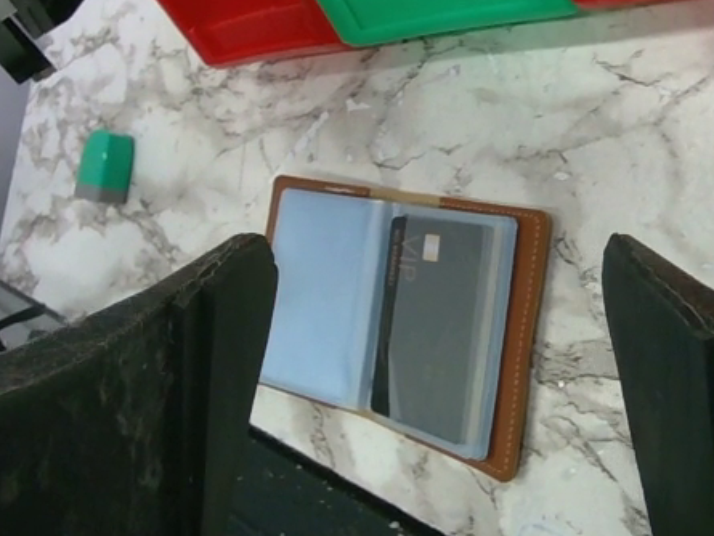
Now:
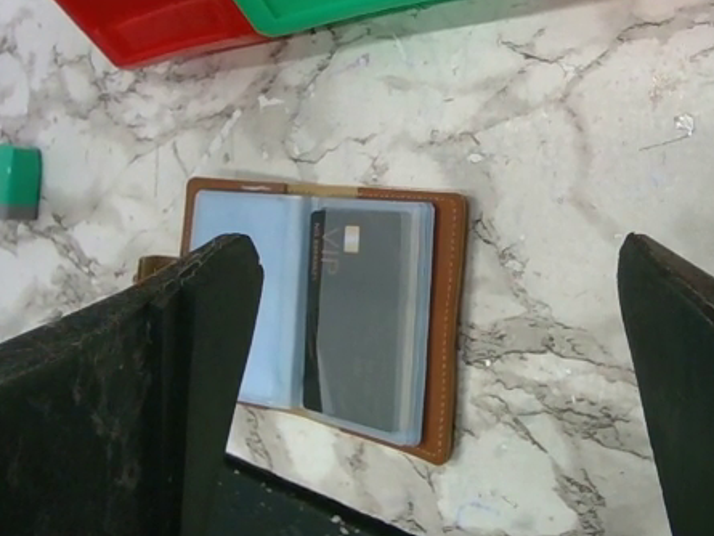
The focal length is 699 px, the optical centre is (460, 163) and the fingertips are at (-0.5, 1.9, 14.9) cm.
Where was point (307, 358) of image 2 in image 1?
[378, 362]
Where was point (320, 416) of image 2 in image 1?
[386, 420]
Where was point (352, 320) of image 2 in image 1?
[426, 328]
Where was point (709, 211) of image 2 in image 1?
out of view
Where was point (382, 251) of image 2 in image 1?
[461, 262]
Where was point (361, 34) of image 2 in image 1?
[453, 45]
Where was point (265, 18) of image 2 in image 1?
[351, 29]
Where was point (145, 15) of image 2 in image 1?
[238, 18]
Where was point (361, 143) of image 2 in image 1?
[446, 153]
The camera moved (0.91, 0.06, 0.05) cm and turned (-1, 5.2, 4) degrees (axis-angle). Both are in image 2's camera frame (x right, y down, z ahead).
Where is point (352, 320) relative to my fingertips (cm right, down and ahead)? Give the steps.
In image 1: (426, 328)
Lens distortion: small
Without the rotation = (426, 328) rotated by (1, -5.2, -4) degrees = (374, 321)
Disparity in x = 374 − 352 = 22 px
Pixels from centre = 374 − 460 = -86 px
Depth = (focal length × move right − pixels from centre × move ahead) / disparity = (699 × 0.91 − (-86) × 0.05) / 22 = (636.09 − (-4.3)) / 22 = 640.39 / 22 = 29.1 cm
Right of the camera = (x − centre x) × depth / focal length = (352 − 460) × 29.1 / 699 = -4.5 cm
Down from the camera = (y − centre y) × depth / focal length = (320 − 163) × 29.1 / 699 = 6.5 cm
From the fingertips = (right, down, depth) − fingertips = (-4.5, 6.5, 29.1) − (-0.5, 1.9, 14.9) = (-4.0, 4.6, 14.2) cm
If I closed now, would that point be between the fingertips? no
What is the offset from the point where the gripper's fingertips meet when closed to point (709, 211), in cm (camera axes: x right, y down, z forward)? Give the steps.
In image 1: out of view, so can't triangulate
Depth by eye ≈ 22.0 cm
Right of the camera = (x − centre x) × depth / focal length = (709 − 460) × 22.0 / 699 = 7.8 cm
Down from the camera = (y − centre y) × depth / focal length = (211 − 163) × 22.0 / 699 = 1.5 cm
From the fingertips = (right, down, depth) − fingertips = (7.8, 1.5, 22.0) − (-0.5, 1.9, 14.9) = (8.3, -0.4, 7.1) cm
If I closed now, would that point be between the fingertips? no
